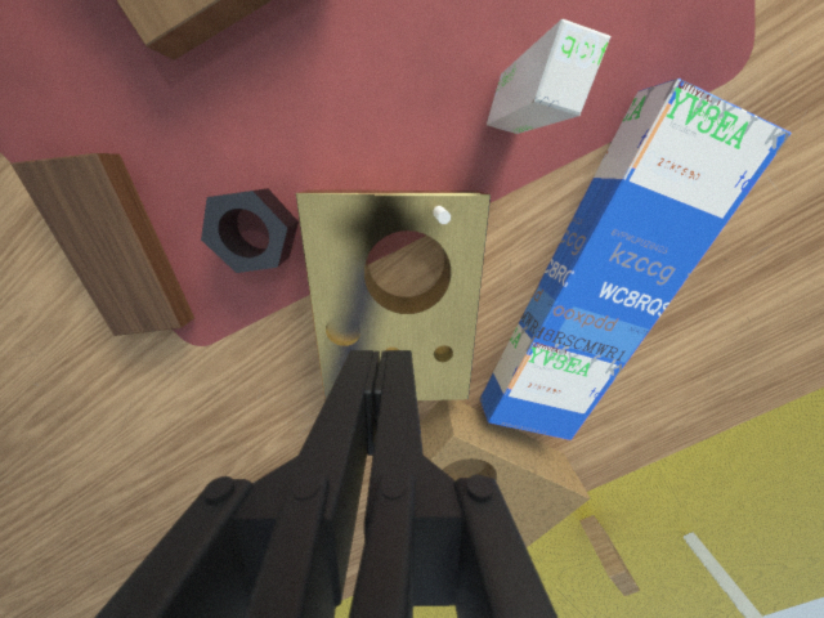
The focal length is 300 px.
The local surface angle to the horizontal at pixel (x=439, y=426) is 90°.
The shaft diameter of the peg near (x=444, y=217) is 5 mm.
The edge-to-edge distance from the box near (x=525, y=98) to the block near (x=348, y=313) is 31 mm.
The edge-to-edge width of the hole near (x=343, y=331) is 20 mm.
